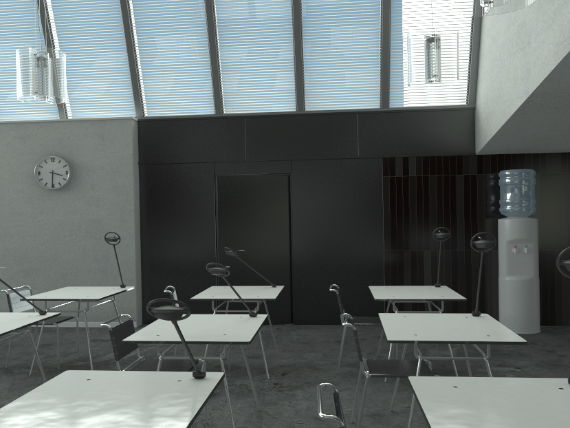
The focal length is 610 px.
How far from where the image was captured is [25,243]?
7.37m

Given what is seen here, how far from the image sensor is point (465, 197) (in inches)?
281

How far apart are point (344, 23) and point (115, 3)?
2.67 m

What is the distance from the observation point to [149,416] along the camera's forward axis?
2.00 metres

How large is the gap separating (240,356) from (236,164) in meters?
2.59

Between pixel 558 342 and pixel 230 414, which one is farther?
pixel 558 342

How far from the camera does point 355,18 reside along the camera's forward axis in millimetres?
6992

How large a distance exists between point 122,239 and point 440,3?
179 inches

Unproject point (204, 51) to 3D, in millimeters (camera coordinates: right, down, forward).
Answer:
(-950, -1916, 7189)

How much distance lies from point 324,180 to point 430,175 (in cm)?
124

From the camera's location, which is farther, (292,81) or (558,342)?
(292,81)

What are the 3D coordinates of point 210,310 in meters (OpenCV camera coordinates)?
(-0.92, 1.18, 7.42)

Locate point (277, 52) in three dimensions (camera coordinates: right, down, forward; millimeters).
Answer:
(-91, -1886, 7165)

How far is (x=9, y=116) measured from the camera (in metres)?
7.59

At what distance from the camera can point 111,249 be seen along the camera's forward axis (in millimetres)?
7284

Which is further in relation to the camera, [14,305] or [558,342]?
[558,342]

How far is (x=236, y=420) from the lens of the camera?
12.9 feet

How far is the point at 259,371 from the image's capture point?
5158mm

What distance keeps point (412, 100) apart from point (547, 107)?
195 centimetres

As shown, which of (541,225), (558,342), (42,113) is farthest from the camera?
(42,113)

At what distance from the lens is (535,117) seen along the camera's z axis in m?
5.80

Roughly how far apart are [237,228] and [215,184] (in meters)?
0.64

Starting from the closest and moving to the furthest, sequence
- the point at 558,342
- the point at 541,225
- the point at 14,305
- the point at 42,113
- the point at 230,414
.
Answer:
1. the point at 230,414
2. the point at 14,305
3. the point at 558,342
4. the point at 541,225
5. the point at 42,113
